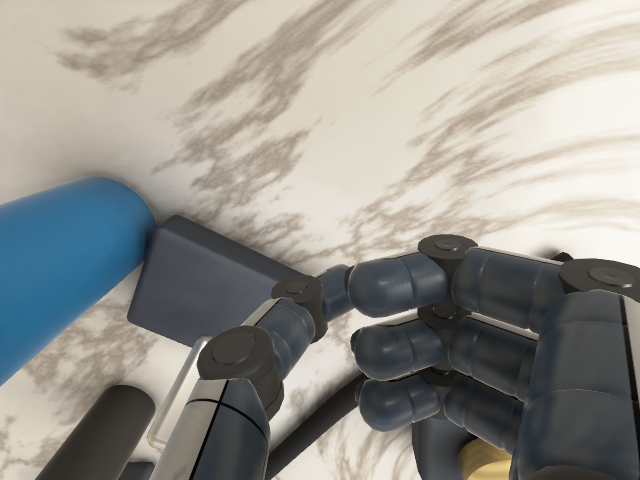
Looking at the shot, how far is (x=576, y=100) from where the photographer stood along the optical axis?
0.18 metres

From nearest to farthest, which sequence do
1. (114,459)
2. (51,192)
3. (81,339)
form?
1. (51,192)
2. (114,459)
3. (81,339)

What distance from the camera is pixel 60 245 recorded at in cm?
15.1

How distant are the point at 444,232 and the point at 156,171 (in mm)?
203

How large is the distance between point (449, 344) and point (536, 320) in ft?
0.09

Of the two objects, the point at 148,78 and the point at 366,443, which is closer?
the point at 148,78

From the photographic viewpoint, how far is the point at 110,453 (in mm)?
254

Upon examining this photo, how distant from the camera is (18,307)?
12.7 centimetres

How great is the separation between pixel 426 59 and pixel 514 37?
4.7 centimetres

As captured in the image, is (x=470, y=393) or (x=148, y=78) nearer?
(x=470, y=393)

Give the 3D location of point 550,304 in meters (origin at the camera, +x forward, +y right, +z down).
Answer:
(0.067, 0.049, 0.014)

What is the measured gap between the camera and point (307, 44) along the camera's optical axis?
0.577 ft

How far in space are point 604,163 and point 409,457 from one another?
32.1 cm

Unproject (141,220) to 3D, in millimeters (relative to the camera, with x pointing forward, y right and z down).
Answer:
(207, -119, -13)

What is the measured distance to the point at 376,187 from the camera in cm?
20.9

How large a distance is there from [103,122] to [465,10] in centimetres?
22.3

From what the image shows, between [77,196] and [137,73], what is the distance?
8.1 centimetres

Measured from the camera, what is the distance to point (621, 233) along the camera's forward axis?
0.704 ft

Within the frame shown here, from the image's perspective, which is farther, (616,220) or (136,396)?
(136,396)

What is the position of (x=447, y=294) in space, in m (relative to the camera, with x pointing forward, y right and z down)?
(0.085, 0.035, 0.015)

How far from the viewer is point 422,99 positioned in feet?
0.61

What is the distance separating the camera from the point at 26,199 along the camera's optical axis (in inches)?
6.42

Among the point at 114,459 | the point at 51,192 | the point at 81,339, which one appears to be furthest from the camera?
the point at 81,339
